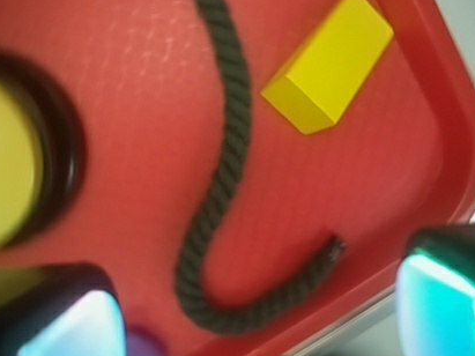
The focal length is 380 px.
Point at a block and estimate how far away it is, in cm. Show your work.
Position in the image: (313, 89)
Edges: (288, 119), (379, 14)
Size in the image = sqrt((379 - 288)^2 + (119 - 14)^2) = 139 px
Physical size ≈ 7.0 cm
Distance = focal length * physical size / size in the image = 380 * 7.0 / 139 = 19.1 cm
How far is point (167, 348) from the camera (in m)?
0.20
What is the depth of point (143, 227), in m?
0.20
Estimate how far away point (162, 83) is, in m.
0.19
